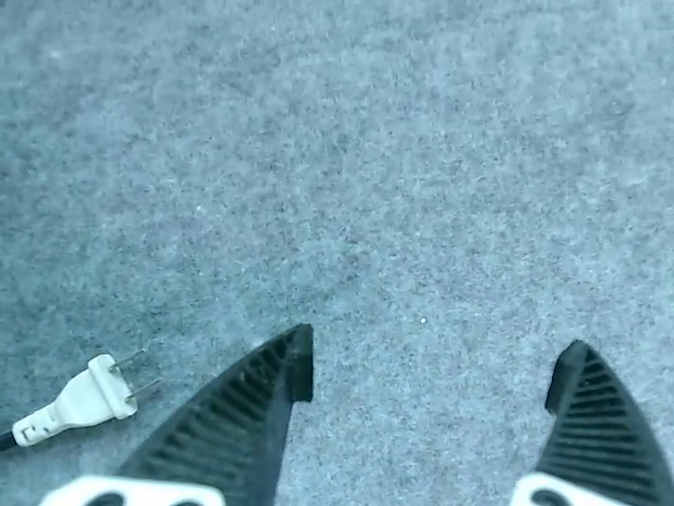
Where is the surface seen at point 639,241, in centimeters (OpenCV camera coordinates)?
(12.3, -0.5, 20.2)

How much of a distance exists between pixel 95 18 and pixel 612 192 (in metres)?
0.225

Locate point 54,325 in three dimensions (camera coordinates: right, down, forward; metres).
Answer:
(-0.110, 0.026, 0.177)

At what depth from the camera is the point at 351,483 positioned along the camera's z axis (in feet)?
0.590

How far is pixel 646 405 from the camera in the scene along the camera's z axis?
195 millimetres

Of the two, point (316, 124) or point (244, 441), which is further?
point (316, 124)

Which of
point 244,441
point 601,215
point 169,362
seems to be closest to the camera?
point 244,441

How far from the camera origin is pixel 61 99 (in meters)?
0.187

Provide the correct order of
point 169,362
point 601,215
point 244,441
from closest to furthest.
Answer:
point 244,441 → point 169,362 → point 601,215

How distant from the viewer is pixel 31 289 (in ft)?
0.584

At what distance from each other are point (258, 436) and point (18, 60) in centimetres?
18.6

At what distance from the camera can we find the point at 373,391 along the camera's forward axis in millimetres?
185

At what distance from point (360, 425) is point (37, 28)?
20.2 centimetres

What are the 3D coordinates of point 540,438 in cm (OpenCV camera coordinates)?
(7.6, 7.3, 18.9)

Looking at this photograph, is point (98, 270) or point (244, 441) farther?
point (98, 270)

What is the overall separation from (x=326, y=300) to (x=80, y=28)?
14.7 centimetres

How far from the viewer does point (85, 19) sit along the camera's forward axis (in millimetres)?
191

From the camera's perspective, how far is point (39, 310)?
0.178 meters

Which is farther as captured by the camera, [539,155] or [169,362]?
[539,155]

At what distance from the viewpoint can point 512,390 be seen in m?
0.190

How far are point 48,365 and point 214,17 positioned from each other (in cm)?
15.0

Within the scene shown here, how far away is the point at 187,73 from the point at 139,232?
0.067 m

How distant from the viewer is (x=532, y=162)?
0.201 metres
